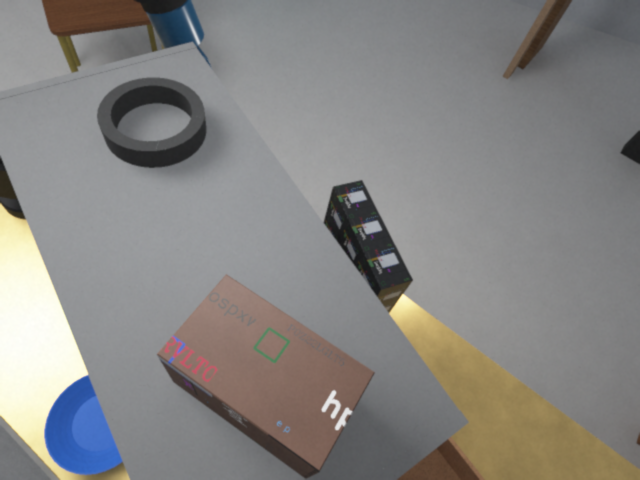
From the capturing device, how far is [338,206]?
2.393ft

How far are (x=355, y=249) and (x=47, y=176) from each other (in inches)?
16.88

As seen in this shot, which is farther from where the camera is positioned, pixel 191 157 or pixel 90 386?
pixel 90 386

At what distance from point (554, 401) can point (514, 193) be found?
98.5 centimetres

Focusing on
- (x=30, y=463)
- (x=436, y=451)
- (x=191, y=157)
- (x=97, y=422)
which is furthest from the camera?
(x=30, y=463)

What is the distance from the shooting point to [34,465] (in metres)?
1.341

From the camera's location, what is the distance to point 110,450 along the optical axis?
2.446 ft

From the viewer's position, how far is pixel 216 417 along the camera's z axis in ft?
1.083

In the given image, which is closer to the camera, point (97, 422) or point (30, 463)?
point (97, 422)

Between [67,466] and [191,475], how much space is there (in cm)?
54.8

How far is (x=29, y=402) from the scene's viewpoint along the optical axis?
2.532 feet

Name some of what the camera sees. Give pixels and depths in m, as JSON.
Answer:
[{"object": "box", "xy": [266, 375], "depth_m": 0.278}]

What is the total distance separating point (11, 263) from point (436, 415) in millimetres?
893

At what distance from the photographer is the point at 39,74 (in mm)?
2182

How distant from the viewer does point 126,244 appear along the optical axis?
1.283 ft

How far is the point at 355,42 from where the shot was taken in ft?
8.677

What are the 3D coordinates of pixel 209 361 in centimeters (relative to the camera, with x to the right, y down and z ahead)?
(-6.8, 7.5, 27.8)

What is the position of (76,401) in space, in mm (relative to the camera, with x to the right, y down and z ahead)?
(-420, 279, 774)
